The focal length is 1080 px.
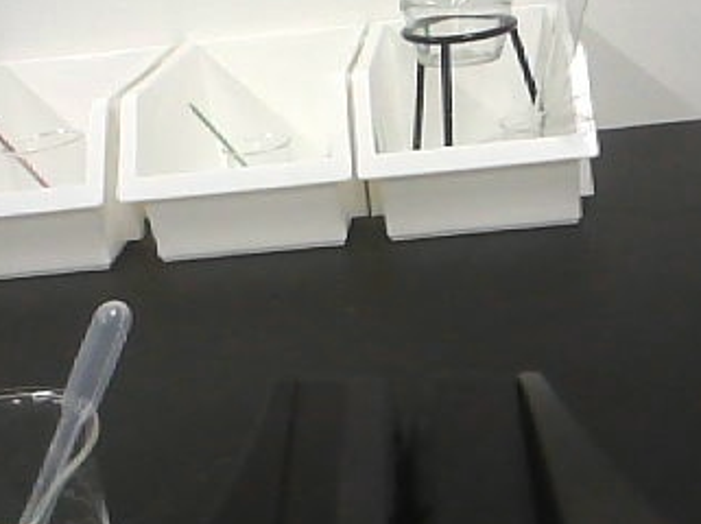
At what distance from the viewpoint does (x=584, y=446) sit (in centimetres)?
10.0

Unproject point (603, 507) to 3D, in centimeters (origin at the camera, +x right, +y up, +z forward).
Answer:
(2.1, -2.0, 8.9)

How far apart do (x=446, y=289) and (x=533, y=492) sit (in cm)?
53.1

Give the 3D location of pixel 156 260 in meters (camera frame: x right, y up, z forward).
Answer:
(-0.130, 0.001, 0.733)

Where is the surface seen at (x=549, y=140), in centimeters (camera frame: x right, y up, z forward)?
(12.2, 7.4, 65.3)

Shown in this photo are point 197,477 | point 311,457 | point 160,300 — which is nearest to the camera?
point 311,457

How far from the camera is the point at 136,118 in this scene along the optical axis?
0.71m

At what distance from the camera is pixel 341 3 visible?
0.85m

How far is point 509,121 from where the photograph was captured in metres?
0.73

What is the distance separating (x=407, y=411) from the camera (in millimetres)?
106

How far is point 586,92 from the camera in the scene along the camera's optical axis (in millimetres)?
663

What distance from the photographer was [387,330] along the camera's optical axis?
1.925 feet

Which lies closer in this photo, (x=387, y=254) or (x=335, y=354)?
(x=335, y=354)

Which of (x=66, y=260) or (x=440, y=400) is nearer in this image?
(x=440, y=400)

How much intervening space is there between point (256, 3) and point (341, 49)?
0.257 feet

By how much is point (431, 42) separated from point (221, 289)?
20.8 centimetres

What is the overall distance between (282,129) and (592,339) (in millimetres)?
409

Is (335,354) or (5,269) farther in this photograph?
(5,269)

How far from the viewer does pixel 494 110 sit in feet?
2.37

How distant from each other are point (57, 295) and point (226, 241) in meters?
0.11

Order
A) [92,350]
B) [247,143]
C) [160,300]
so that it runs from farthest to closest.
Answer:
[247,143]
[160,300]
[92,350]

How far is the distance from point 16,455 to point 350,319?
0.875 feet

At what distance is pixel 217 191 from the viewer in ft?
2.24
